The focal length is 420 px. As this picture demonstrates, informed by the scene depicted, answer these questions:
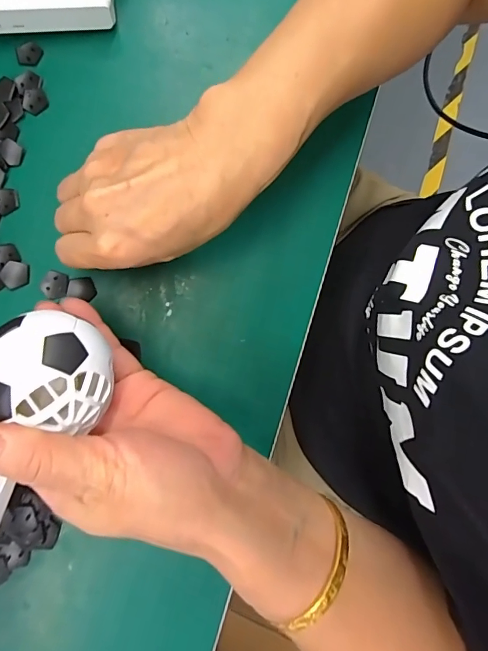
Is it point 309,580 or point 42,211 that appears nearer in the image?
point 309,580

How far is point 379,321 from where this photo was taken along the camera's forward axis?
0.252m

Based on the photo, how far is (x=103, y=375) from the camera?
194 millimetres

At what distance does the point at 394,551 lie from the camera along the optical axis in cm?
25.9

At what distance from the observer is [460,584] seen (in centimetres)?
21.1

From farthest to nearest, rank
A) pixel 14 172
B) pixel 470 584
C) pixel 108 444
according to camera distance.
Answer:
pixel 14 172 → pixel 470 584 → pixel 108 444

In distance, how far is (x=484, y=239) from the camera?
209mm

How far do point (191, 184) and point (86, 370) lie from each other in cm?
9.9

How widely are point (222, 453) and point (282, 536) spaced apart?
4.3 cm

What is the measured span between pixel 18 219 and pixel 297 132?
199 mm

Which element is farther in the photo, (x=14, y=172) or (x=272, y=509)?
(x=14, y=172)

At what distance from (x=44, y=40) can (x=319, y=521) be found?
0.354 m

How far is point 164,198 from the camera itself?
19.8 cm

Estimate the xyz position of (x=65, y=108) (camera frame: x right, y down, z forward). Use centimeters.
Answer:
(-13.2, -15.9, 27.5)

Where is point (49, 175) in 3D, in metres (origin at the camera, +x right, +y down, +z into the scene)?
(-0.140, -0.108, 0.277)

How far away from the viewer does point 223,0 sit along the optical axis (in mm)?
282

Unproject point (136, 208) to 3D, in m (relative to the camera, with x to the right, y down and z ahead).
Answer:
(-0.054, -0.059, 0.198)

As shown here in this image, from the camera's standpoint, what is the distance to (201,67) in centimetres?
28.1

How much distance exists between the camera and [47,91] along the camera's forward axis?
0.271m

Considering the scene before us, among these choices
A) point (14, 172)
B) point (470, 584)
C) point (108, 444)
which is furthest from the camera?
point (14, 172)

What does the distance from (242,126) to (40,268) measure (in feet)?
0.563

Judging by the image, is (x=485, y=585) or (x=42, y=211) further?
(x=42, y=211)

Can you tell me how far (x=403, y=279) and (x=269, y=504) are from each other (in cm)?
13.1
